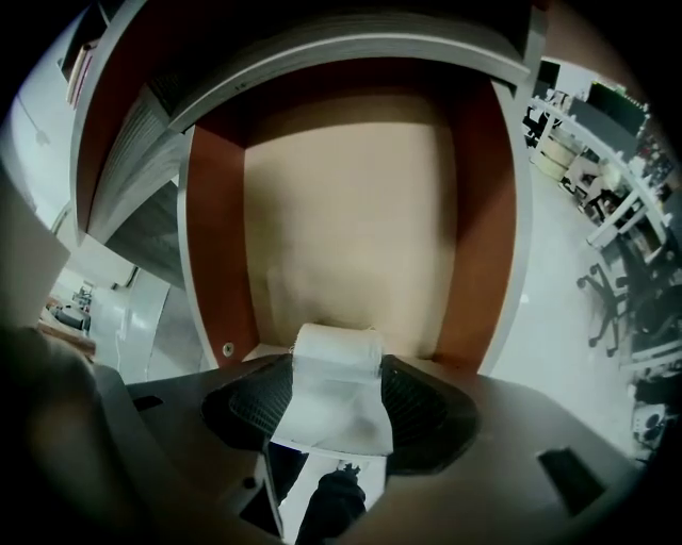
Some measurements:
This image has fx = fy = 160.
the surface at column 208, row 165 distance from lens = 0.074 metres
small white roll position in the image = column 335, row 362
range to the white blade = white blade not visible
